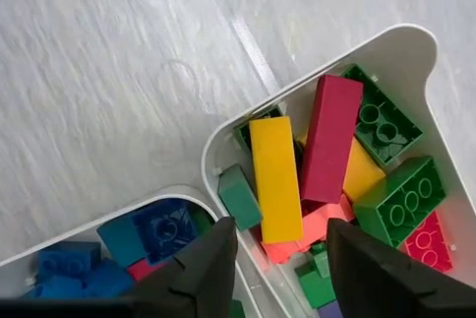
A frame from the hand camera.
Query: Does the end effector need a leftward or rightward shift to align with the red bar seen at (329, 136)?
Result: right
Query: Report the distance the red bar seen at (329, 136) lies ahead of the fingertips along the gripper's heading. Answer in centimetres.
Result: 9.5
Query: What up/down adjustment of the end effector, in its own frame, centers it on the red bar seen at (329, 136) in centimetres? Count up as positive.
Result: 1.1
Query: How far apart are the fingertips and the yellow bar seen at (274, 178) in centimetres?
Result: 8.8
